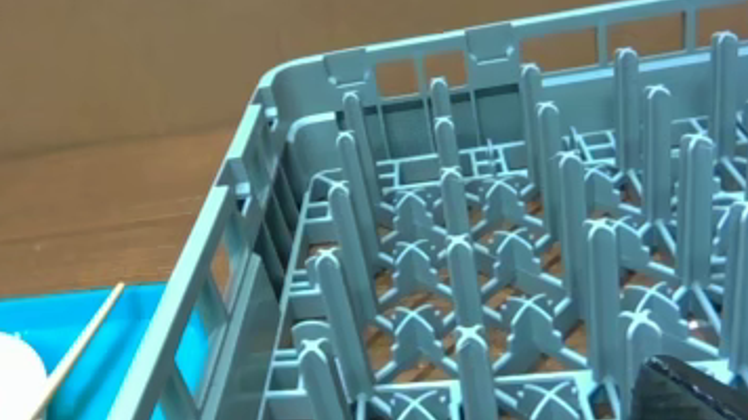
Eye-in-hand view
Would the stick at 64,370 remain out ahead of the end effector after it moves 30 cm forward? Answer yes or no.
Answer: No.
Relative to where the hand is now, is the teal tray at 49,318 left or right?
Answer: Left!
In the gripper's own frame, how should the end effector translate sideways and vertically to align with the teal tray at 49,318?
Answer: Move 16.2 cm to the left and 21.0 cm down.
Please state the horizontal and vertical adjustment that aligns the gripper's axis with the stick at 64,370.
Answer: The alignment correction needed for the stick at 64,370 in gripper coordinates is 12.3 cm to the left and 17.9 cm down.
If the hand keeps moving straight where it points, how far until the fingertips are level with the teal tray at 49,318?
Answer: The teal tray at 49,318: 27.2 cm.
